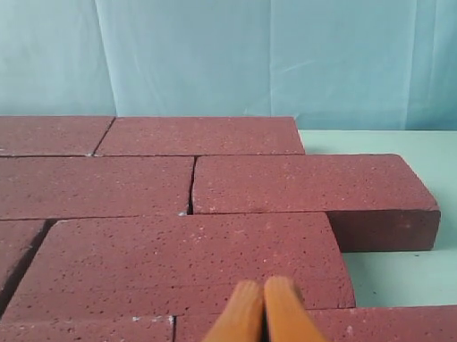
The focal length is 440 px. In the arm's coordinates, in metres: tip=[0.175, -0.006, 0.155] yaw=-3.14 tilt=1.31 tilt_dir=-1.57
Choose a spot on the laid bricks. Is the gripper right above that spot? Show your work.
Laid bricks: at (197, 260)
Where the gripper would land: below the image
Gap right in the image ≈ -0.051 m
Gap up in the image ≈ 0.167 m
Image right, in the arm's axes = (cos(yaw), sin(yaw)) = (cos(-3.14), sin(-3.14)) = (-1.000, -0.002)
Image up, in the arm's axes = (-sin(yaw), cos(yaw)) = (0.002, -1.000)
Move = gap right × image right + gap up × image up = -0.051 × (-1.000, -0.002) + 0.167 × (0.002, -1.000) = (0.051, -0.167) m
Goal = tip + move = (0.175, -0.006) + (0.051, -0.167) = (0.226, -0.173) m
Length of the move = √(0.051² + (-0.167)²) = 0.175 m
Lined up (within 0.02 m)? 0.175 ≥ 0.02, so no
